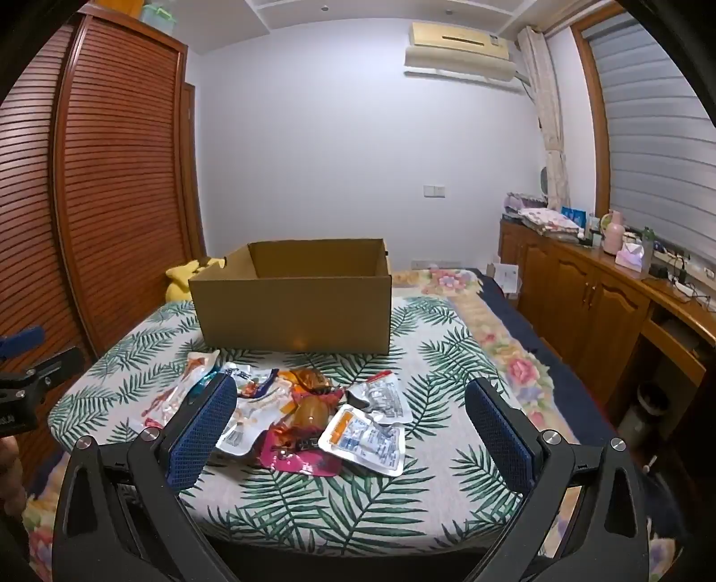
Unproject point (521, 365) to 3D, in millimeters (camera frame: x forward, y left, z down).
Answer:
(714, -525, 212)

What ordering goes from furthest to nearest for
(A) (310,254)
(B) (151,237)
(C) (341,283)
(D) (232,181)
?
(D) (232,181), (B) (151,237), (A) (310,254), (C) (341,283)

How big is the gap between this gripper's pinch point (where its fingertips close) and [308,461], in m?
0.17

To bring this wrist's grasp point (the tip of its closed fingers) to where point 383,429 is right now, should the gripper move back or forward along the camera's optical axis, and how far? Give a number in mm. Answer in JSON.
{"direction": "forward", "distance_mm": 125}

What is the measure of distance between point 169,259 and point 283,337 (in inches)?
40.30

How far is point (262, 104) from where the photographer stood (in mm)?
1733

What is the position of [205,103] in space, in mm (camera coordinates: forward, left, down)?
(1701, 1259, -1672)

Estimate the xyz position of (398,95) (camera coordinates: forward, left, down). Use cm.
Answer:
(168.8, -37.2, -155.0)

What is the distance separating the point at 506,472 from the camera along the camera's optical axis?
0.07 meters

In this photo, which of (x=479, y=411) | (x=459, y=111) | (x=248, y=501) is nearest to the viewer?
(x=479, y=411)

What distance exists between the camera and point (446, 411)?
0.29 meters

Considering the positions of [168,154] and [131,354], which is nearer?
[131,354]

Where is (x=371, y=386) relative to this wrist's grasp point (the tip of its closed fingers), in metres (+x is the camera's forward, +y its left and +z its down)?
(0.185, -0.023, 0.069)

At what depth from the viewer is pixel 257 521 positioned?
0.17 m

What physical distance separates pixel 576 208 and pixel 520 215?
0.47 metres

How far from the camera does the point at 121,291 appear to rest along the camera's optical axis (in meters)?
0.77

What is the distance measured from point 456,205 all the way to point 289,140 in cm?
142.1

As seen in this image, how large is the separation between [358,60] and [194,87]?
1.42m

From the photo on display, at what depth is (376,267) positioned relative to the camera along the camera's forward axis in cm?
58.4

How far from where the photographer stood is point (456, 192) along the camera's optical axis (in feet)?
6.50

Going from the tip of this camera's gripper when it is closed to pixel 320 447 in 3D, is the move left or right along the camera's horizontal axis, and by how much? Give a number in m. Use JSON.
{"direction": "left", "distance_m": 0.031}

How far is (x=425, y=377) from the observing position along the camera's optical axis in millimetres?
349

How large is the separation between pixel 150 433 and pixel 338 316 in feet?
1.06

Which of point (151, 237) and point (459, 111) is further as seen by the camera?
point (459, 111)

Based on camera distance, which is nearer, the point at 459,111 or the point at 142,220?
the point at 142,220

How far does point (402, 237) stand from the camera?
215.9cm

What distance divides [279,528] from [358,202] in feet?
6.95
